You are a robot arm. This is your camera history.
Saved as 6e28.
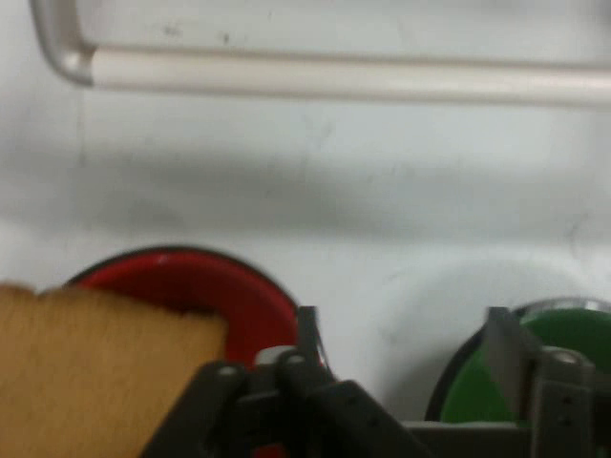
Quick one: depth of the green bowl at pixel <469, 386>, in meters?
0.299
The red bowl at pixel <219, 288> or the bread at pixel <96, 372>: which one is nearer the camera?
bread
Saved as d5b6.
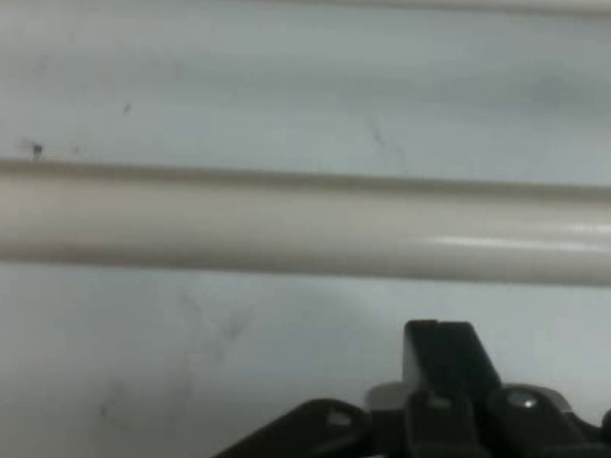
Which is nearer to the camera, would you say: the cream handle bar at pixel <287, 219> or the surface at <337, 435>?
surface at <337, 435>
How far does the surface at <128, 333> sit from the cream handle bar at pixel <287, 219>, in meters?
0.120
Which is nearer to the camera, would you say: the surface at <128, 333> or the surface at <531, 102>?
surface at <128, 333>
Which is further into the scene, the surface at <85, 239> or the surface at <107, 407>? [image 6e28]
surface at <85, 239>
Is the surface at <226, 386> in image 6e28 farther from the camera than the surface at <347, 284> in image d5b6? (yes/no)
No
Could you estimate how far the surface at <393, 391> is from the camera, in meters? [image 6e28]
0.319
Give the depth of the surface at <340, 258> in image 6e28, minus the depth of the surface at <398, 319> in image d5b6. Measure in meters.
0.060
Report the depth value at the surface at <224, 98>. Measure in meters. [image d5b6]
0.312
